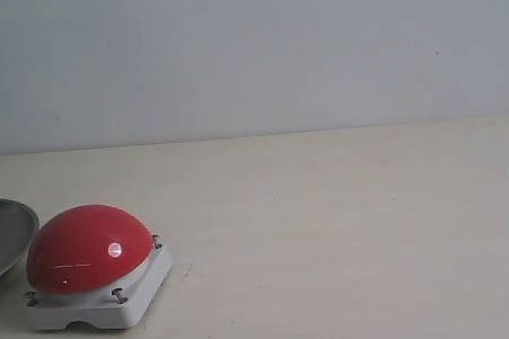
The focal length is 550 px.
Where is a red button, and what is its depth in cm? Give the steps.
Location: (88, 249)
Endpoints: (98, 204), (100, 328)
Size in pixels = √((100 - 98)² + (328 - 204)²) = 124 px
Physical size ≈ 9.2 cm
Distance from the camera = focal length · physical size / size in pixels = 550 · 9.2 / 124 = 40.8 cm
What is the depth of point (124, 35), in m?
0.61
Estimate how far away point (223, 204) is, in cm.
54.7
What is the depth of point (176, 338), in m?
0.39
